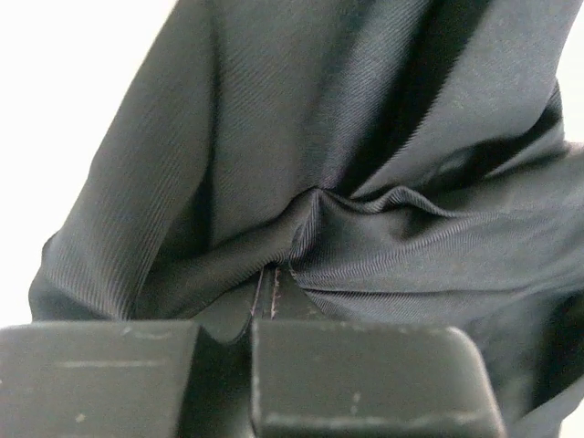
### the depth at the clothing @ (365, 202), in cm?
About 14.0 centimetres from the camera.

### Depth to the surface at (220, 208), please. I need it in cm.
I'd say 11.8 centimetres.

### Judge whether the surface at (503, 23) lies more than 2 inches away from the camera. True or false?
true

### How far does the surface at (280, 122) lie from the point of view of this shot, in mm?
Somewhere near 109 millimetres.

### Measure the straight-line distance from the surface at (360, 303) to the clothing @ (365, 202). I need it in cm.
Approximately 4.7 centimetres.

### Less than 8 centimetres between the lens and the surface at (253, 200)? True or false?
false

